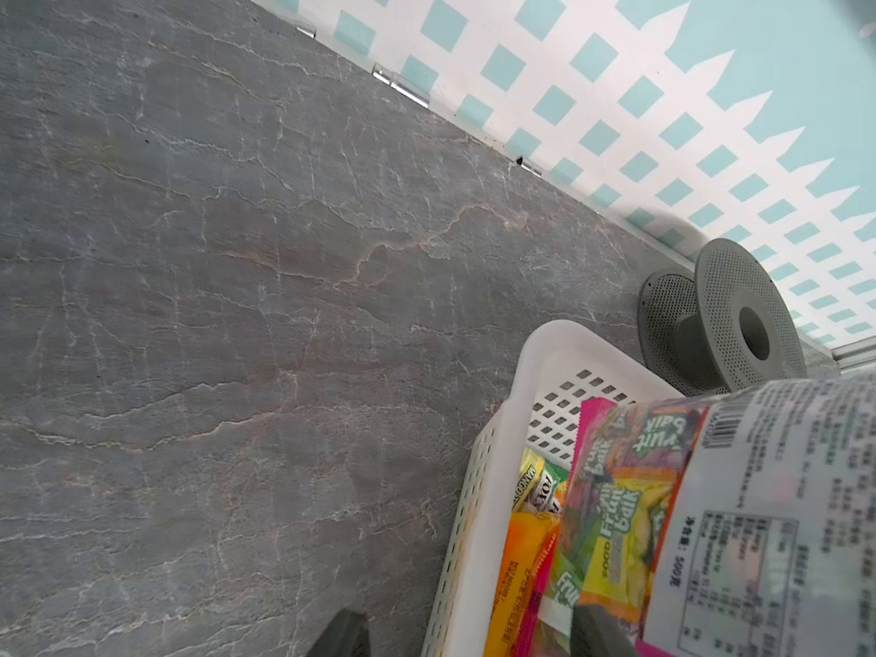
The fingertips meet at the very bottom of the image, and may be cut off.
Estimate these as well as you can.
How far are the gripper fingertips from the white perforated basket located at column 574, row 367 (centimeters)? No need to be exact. 18
